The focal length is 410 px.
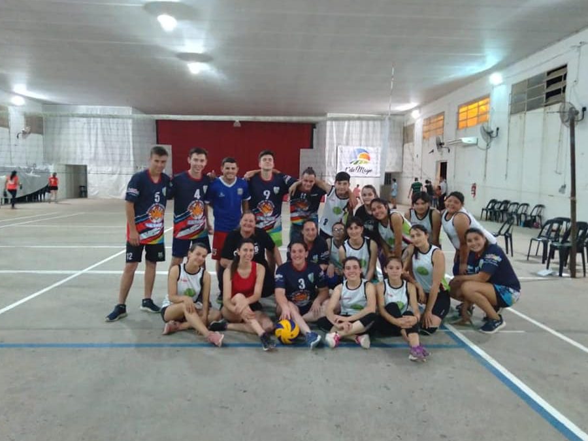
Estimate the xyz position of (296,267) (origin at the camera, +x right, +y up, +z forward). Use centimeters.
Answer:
(3, -43, 372)

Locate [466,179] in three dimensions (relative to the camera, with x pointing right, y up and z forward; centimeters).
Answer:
(663, 155, 1553)

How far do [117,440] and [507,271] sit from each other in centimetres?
334

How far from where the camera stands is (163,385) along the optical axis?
263 centimetres

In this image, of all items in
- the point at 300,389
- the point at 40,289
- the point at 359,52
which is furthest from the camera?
the point at 359,52

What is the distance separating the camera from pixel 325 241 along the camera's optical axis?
4.31m

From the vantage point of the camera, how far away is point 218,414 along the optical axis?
2.32 metres

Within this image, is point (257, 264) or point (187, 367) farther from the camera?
point (257, 264)

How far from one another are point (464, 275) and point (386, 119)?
4.45m

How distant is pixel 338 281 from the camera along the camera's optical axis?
12.8 ft

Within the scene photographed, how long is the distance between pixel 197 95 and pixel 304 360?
1660 centimetres

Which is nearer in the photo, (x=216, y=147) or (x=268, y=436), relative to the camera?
(x=268, y=436)

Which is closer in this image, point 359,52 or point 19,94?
point 359,52

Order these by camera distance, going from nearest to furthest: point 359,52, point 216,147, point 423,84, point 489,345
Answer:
point 489,345 → point 359,52 → point 423,84 → point 216,147

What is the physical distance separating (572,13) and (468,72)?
4.78 metres

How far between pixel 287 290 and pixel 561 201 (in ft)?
32.8

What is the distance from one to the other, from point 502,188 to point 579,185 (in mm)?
3295

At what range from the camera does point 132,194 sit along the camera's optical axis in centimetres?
377

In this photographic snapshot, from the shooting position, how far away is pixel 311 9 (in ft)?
28.7

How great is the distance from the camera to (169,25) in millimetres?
9642

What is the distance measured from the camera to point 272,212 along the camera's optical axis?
4436 millimetres

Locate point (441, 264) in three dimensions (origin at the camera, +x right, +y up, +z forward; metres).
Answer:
(1.31, -0.39, 3.59)

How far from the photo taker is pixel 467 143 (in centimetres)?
1497
